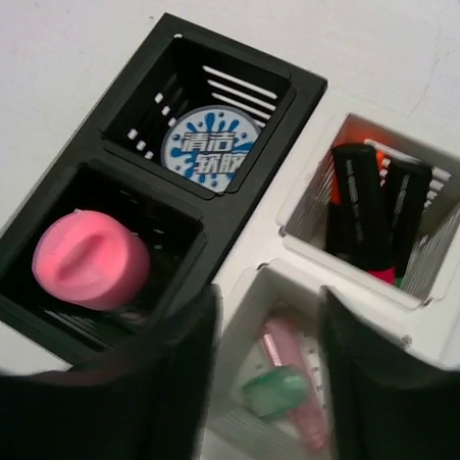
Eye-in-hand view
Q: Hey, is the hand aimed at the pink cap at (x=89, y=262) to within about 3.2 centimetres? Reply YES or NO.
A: NO
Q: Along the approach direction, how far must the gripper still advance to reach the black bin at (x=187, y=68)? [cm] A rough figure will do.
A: Approx. 16 centimetres.
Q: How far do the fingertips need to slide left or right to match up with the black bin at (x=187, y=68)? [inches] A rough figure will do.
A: 2 inches left or so.
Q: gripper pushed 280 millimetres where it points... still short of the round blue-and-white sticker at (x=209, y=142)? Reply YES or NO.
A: NO
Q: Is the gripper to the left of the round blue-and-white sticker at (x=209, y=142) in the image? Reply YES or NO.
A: NO
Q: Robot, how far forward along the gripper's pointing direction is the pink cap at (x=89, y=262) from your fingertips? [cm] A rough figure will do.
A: 2 centimetres or so.
